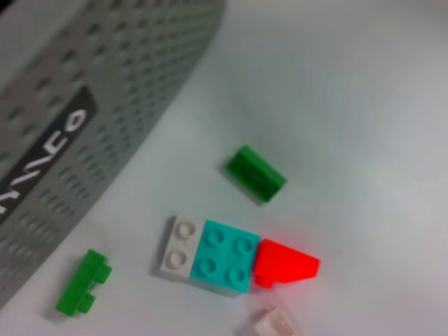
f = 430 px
Prompt: In which direction, rightward or leftward from the camera, would a sideways sweep of the red block at (x=281, y=264) bring it into contact with the small green block at (x=92, y=271)?
Response: Leftward

Prompt: If the teal block at (x=225, y=259) were stacked directly on top of the small green block at (x=92, y=271), which way would the teal block at (x=225, y=259) have to shift sideways in the image: right or left?
Response: Left

